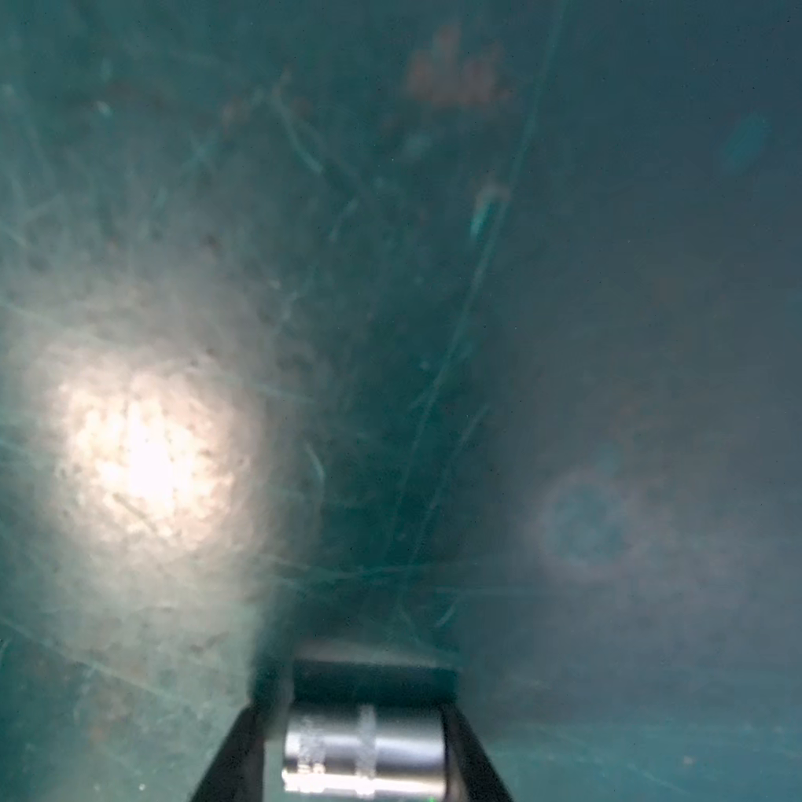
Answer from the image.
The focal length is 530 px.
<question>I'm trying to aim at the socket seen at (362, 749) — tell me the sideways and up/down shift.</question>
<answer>0.1 cm right / 1.2 cm up</answer>
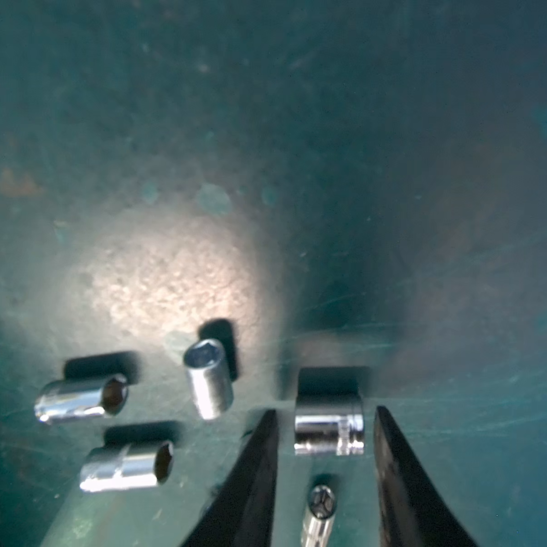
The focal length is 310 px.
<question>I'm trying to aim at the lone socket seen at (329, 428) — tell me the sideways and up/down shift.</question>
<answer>0.1 cm left / 0.7 cm up</answer>
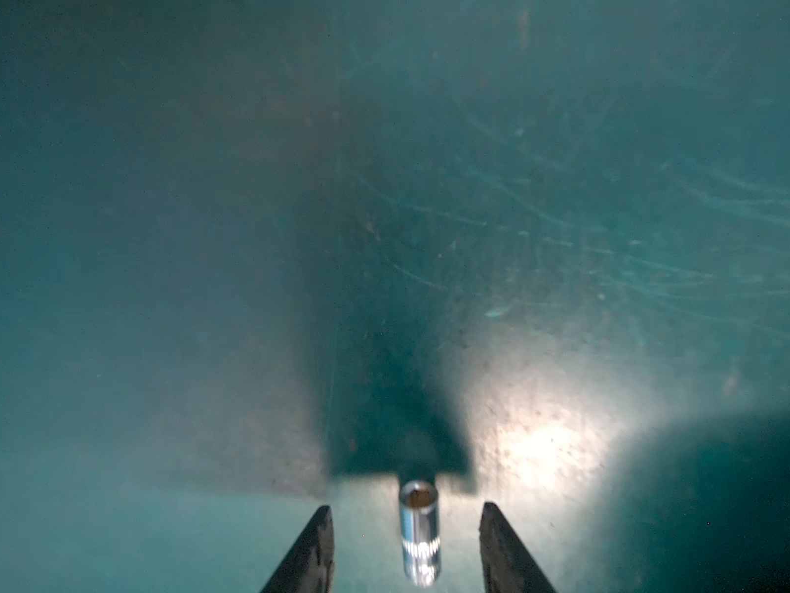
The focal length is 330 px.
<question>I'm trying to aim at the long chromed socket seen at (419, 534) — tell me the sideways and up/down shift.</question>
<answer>0.3 cm right / 1.0 cm down</answer>
